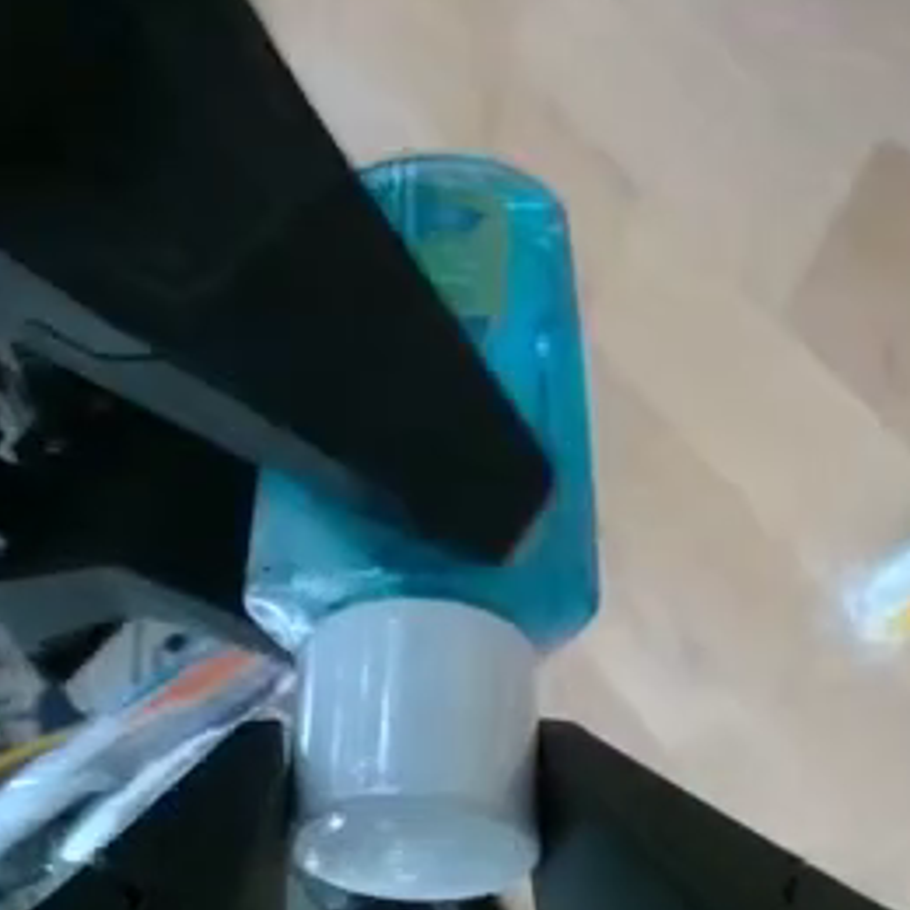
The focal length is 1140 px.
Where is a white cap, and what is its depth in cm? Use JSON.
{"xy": [418, 670], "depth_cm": 9.6}
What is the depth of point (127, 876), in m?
0.07
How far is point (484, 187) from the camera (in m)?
0.12
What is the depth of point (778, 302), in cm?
26.1
